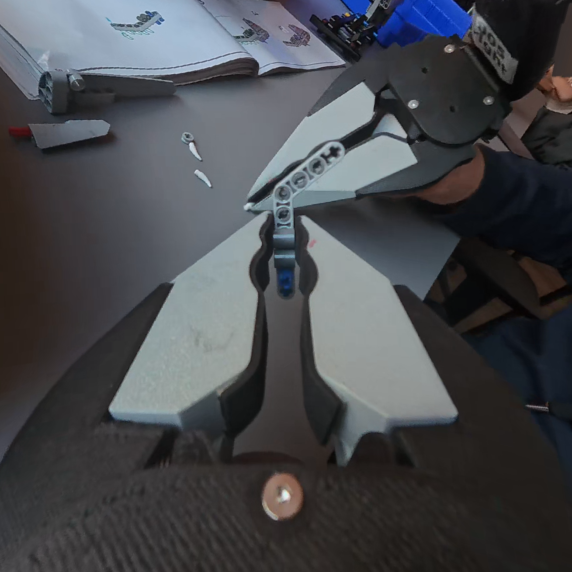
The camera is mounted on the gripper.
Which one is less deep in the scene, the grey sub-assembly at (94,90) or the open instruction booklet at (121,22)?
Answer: The grey sub-assembly is closer.
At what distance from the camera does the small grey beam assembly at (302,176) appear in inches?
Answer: Its depth is about 6.8 in.
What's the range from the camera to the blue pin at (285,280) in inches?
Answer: Around 5.5 in.
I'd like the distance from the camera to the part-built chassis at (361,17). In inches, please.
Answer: Close to 18.8 in.
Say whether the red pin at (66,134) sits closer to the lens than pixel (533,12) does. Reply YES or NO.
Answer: NO
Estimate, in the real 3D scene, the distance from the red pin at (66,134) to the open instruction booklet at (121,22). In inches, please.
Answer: It's about 5.2 in.
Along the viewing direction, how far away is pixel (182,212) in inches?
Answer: Estimated at 7.6 in.
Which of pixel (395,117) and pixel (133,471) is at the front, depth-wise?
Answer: I'd say pixel (133,471).
